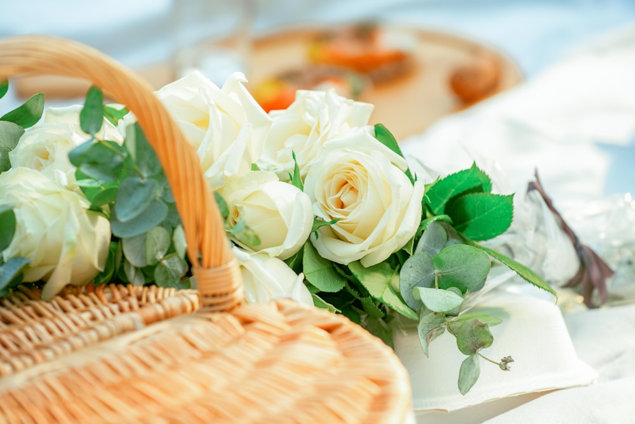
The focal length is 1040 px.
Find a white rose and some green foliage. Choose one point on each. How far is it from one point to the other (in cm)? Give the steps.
White rose: pixel (362, 200), depth ≈ 58.0 cm
Green foliage: pixel (390, 144), depth ≈ 60.9 cm
Difference across the image ≈ 3.8 cm
Depth difference = 60.9 - 58.0 = 2.9 cm
Total distance = sqrt(difference across the image^2 + depth difference^2) = sqrt(3.8^2 + 2.9^2) = 4.8 cm
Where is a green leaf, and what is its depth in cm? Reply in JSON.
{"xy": [517, 268], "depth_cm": 60.4}
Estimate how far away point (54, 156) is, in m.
0.574
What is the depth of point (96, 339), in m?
0.527
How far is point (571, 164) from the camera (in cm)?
89.6
